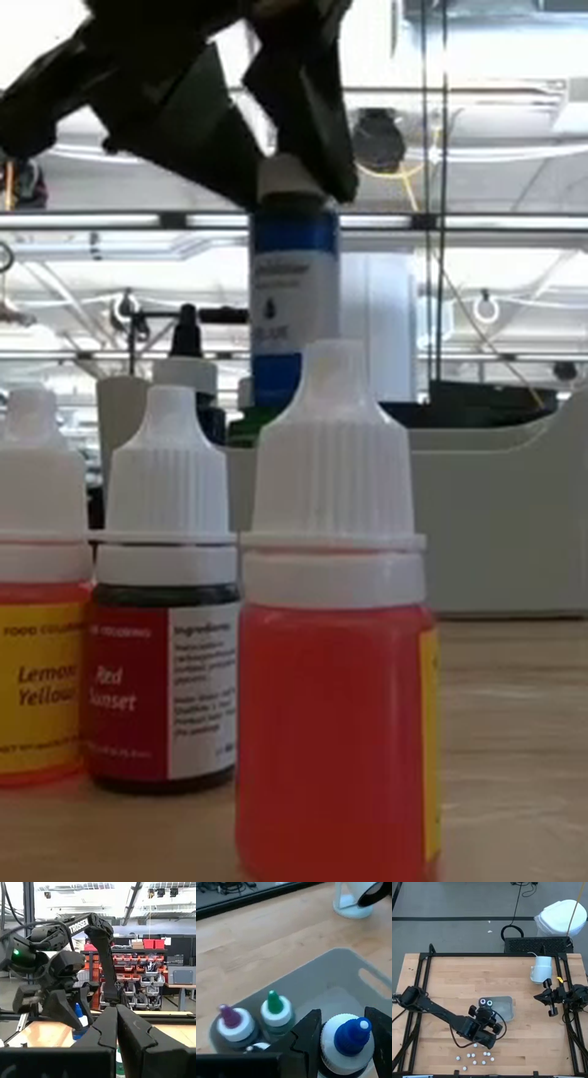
farther from camera: pixel (384, 944) than the white cap at (332, 1042)? Return a boolean. true
If I'm looking through this camera, how far away is pixel (285, 954)? (Unit: cm) Digits only. 36.3
does pixel (384, 923) sit closer to the lens than pixel (357, 1068) does
Return a boolean. false
3 cm: is pixel (362, 1040) farther than that from the camera? Return a boolean. true
From the camera's point of view, is pixel (250, 984) more than 50 cm away? Return a boolean. false
How far away does pixel (315, 1056) sit from the point where this was shot? (Unit: cm) Digits only. 7.7
